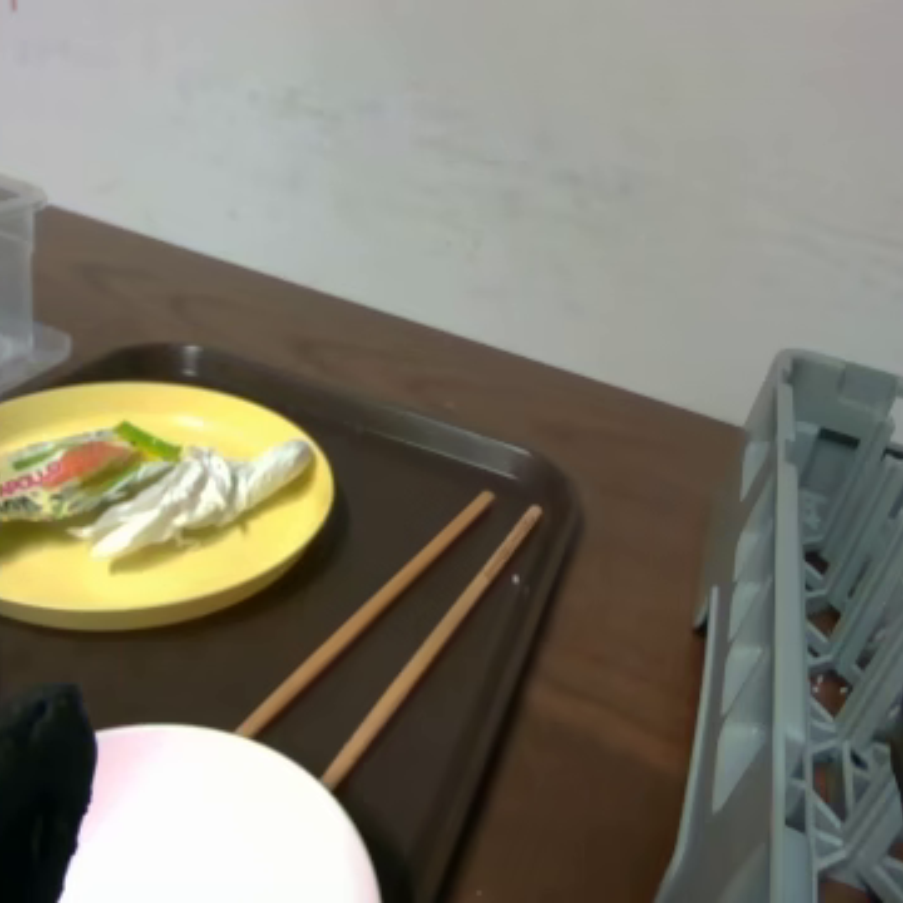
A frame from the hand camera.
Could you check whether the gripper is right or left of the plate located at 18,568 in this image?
Right.
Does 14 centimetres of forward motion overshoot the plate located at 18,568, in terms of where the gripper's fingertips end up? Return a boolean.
False
